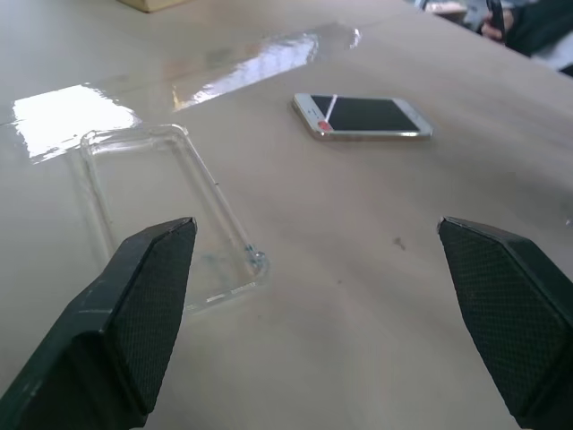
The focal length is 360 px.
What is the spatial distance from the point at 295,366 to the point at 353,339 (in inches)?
1.12

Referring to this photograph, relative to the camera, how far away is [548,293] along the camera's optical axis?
0.061 meters

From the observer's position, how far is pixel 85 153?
189 mm

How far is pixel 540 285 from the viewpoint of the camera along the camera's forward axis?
63 millimetres

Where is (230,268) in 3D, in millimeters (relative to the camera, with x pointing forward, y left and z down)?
(158, 25, 23)

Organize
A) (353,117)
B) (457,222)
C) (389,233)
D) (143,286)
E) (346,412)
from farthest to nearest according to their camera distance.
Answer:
(353,117), (389,233), (346,412), (457,222), (143,286)

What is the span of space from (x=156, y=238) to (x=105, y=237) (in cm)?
9.3

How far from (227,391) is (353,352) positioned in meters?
0.053

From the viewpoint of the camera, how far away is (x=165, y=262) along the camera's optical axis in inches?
3.04

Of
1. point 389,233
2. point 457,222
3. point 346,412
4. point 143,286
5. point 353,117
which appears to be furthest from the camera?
point 353,117

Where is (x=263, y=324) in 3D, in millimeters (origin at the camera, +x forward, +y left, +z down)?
(142, 9, 43)

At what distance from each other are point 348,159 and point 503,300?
0.181 metres

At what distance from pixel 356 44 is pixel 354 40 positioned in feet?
0.038

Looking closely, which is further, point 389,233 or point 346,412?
point 389,233

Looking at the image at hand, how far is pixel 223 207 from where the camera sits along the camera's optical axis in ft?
0.603

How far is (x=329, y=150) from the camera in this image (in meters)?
0.248

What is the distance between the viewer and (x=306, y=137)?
0.829ft

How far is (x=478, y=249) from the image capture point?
0.082m

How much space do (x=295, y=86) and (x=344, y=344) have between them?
230 mm

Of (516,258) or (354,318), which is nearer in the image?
(516,258)

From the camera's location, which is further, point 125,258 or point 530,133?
point 530,133

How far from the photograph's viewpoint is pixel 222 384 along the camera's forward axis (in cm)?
11.6

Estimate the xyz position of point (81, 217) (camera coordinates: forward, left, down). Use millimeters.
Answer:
(159, 93, 0)
